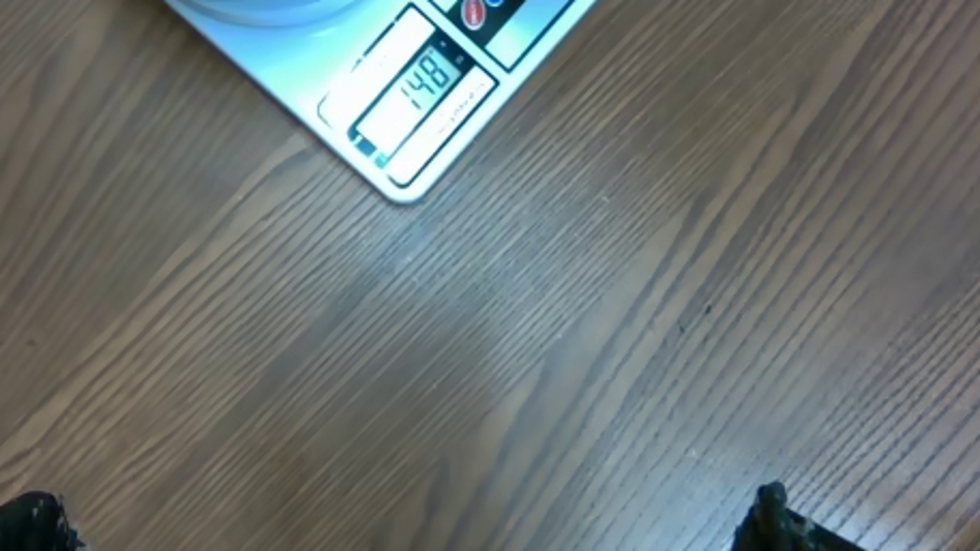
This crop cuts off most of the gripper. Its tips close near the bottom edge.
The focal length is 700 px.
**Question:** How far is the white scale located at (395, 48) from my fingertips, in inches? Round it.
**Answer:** 11 inches.

